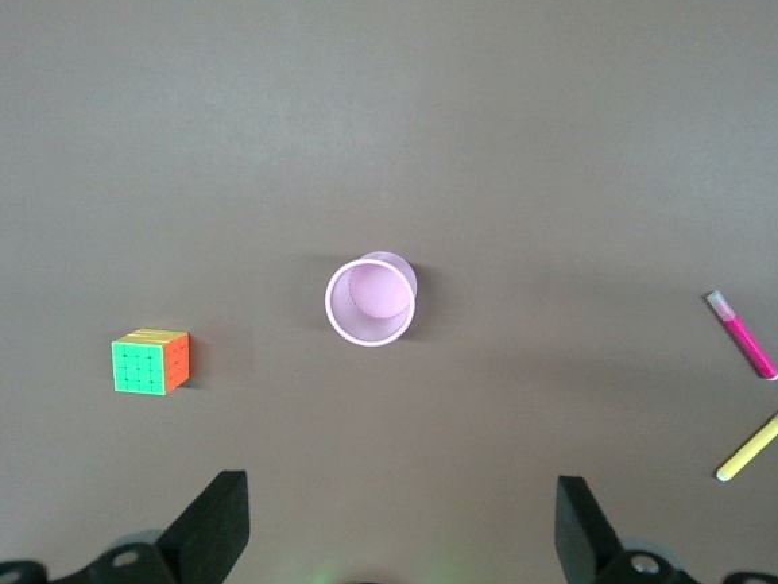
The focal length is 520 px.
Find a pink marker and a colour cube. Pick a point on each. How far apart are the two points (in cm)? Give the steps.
Pink marker: pixel (726, 314), depth ≈ 60.0 cm
Colour cube: pixel (151, 358), depth ≈ 58.4 cm
Difference across the image ≈ 65.7 cm
Depth difference = 60.0 - 58.4 = 1.6 cm
Straight-line distance = √(difference across the image² + depth difference²) = √(65.7² + 1.6²) = 65.7 cm
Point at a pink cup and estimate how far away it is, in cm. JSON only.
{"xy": [370, 301], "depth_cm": 61.2}
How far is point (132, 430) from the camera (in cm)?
67.0
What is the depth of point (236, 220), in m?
0.605
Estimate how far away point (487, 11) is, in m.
0.547
